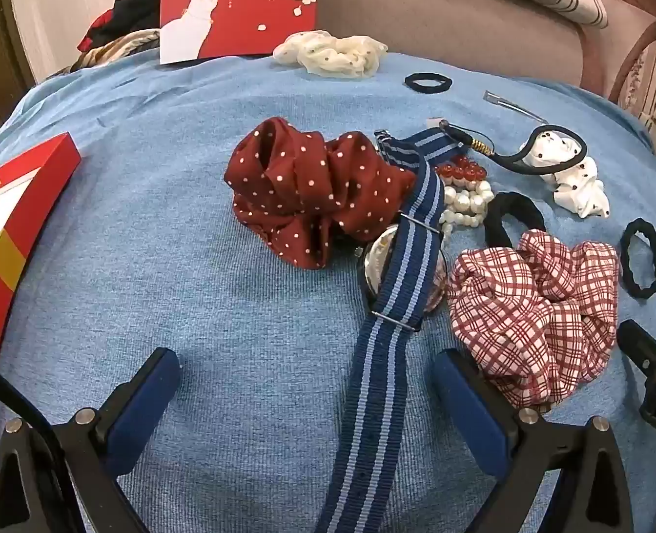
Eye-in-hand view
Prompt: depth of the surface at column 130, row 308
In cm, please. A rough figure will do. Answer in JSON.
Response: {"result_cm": 11}

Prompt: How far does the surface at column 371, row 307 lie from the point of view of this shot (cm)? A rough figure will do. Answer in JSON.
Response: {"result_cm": 12}

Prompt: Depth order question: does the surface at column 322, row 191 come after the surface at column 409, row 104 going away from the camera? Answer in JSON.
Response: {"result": false}

